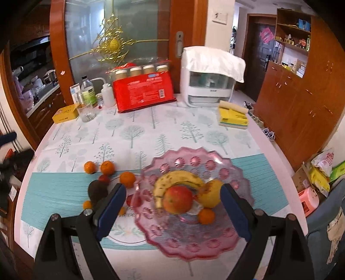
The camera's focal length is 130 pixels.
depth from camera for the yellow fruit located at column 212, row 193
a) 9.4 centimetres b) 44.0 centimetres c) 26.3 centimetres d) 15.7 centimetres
c
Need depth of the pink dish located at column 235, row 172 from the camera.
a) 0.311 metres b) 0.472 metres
a
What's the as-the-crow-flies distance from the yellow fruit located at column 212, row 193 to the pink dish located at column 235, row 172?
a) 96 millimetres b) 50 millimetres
a
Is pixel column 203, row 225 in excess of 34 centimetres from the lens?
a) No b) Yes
a
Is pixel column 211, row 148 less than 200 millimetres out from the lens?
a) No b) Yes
a
